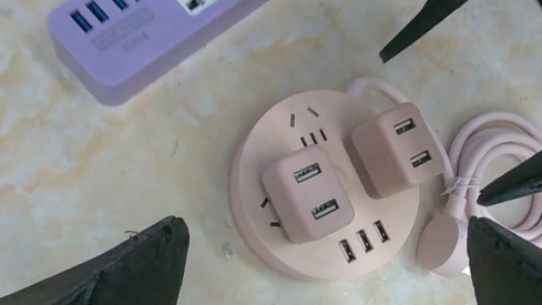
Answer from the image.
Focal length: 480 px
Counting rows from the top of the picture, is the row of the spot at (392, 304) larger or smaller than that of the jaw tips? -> Larger
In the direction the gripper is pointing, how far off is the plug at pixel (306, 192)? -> Approx. 4.8 cm
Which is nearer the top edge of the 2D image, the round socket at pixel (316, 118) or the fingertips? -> The round socket at pixel (316, 118)
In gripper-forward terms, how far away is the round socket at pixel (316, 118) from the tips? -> Approx. 11.7 cm
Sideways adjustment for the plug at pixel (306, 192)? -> Left by 0.9 cm
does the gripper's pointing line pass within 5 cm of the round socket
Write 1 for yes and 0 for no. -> 0
